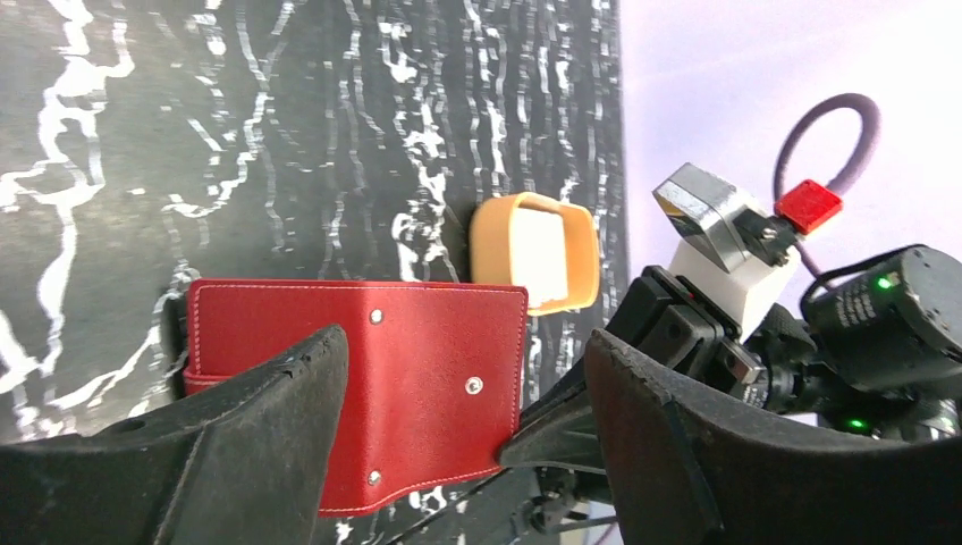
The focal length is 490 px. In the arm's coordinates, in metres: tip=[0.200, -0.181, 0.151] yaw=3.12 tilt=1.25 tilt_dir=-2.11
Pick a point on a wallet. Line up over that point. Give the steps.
Wallet: at (436, 332)
Where the gripper would land: (265, 331)
Offset right in the image ≈ 0.064 m
Offset up in the image ≈ 0.000 m
Image right, in the arm's axes = (cos(yaw), sin(yaw)) = (cos(3.12), sin(3.12)) = (-1.000, 0.022)
Image up, in the arm's axes = (-sin(yaw), cos(yaw)) = (-0.022, -1.000)
Move = offset right × image right + offset up × image up = 0.064 × (-1.000, 0.022) + 0.000 × (-0.022, -1.000) = (-0.064, 0.001) m
Target = tip + move = (0.200, -0.181) + (-0.064, 0.001) = (0.136, -0.180) m
Distance to move = √((-0.064)² + 0.001²) = 0.064 m
Already lined up (within 0.02 m)? 0.064 ≥ 0.02, so no
